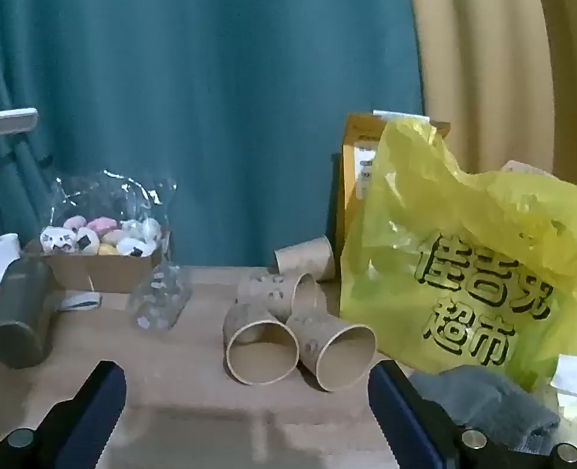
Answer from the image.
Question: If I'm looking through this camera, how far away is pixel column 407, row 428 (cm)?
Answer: 8.1 centimeters, roughly.

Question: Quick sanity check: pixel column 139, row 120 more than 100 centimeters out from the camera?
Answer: Nope

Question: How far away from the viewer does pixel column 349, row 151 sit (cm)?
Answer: The depth is 49.1 centimeters.

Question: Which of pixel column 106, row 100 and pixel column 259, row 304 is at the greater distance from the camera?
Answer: Pixel column 106, row 100 sits farther back.

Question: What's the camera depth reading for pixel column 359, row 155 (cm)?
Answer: Pixel column 359, row 155 sits about 49.2 centimeters away.

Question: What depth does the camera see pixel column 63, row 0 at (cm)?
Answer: Estimated at 44.2 centimeters.

